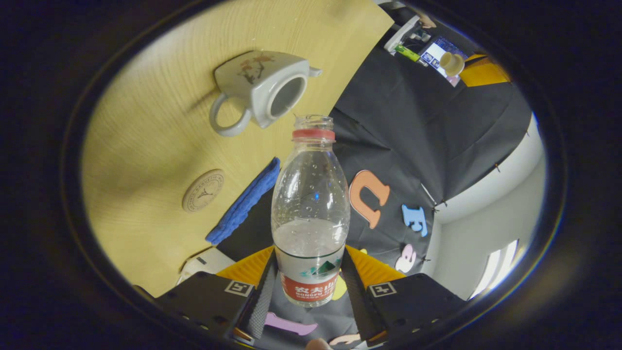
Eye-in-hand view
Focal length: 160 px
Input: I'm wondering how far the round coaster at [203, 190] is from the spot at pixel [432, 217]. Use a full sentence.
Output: The real-world distance between the spot at pixel [432, 217] and the round coaster at [203, 190] is approximately 1695 millimetres.
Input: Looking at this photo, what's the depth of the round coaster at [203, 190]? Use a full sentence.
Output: The distance between the camera and the round coaster at [203, 190] comes out to 273 millimetres.
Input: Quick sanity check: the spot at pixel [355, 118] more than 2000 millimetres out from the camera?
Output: No.
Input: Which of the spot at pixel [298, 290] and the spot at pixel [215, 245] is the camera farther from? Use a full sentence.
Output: From the camera's viewpoint, the farther of the spot at pixel [298, 290] and the spot at pixel [215, 245] is the spot at pixel [215, 245].
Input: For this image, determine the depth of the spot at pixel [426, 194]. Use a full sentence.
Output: The spot at pixel [426, 194] is at a depth of 1191 millimetres.
